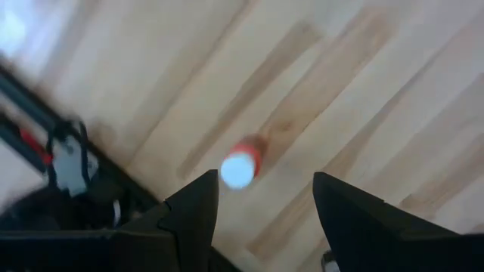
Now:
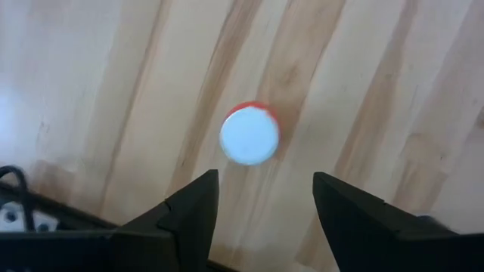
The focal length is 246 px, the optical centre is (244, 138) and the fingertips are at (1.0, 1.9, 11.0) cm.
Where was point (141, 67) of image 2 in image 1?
[185, 85]
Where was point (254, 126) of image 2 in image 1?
[239, 167]
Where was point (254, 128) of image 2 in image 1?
[239, 168]
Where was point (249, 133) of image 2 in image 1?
[237, 170]
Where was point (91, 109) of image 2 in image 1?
[142, 99]
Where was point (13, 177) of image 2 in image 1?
[75, 123]
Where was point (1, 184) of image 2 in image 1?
[67, 125]
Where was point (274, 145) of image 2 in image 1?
[251, 179]
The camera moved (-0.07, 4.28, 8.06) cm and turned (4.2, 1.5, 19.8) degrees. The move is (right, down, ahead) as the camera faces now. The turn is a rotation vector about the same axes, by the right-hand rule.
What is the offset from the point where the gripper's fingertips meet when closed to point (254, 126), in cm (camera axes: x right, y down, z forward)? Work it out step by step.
Same point in image 1: (239, 167)
Lens distortion: small
Corrected for the turn = (239, 167) rotated by (-4.2, -1.5, -19.8) degrees = (246, 186)
Disparity in y = 186 - 126 = 60 px
Pixels from centre = 186 - 138 = 48 px
Depth = (focal length × move down - pixels from centre × move ahead) / disparity = (246 × 4.28 - 48 × 8.06) / 60 = (1052.88 - 386.88) / 60 = 666 / 60 = 11.1 cm
Right of the camera = (x - centre x) × depth / focal length = (254 - 244) × 11.1 / 246 = 0.5 cm
Down from the camera = (y - centre y) × depth / focal length = (126 - 138) × 11.1 / 246 = -0.5 cm
Offset = (right, down, depth) - fingertips = (0.5, -0.5, 11.1) - (1.0, 1.9, 11.0) = (-0.5, -2.4, 0.1) cm
Between the fingers? no
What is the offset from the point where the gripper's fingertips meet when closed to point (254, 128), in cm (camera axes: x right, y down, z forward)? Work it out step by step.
Same point in image 1: (239, 168)
Lens distortion: small
Corrected for the turn = (239, 168) rotated by (-4.2, -1.5, -19.8) degrees = (246, 187)
Disparity in y = 187 - 128 = 59 px
Pixels from centre = 187 - 138 = 49 px
Depth = (focal length × move down - pixels from centre × move ahead) / disparity = (246 × 4.28 - 49 × 8.06) / 59 = (1052.88 - 394.94) / 59 = 657.94 / 59 = 11.2 cm
Right of the camera = (x - centre x) × depth / focal length = (254 - 244) × 11.2 / 246 = 0.5 cm
Down from the camera = (y - centre y) × depth / focal length = (128 - 138) × 11.2 / 246 = -0.5 cm
Offset = (right, down, depth) - fingertips = (0.5, -0.5, 11.2) - (1.0, 1.9, 11.0) = (-0.5, -2.4, 0.2) cm
Between the fingers? no
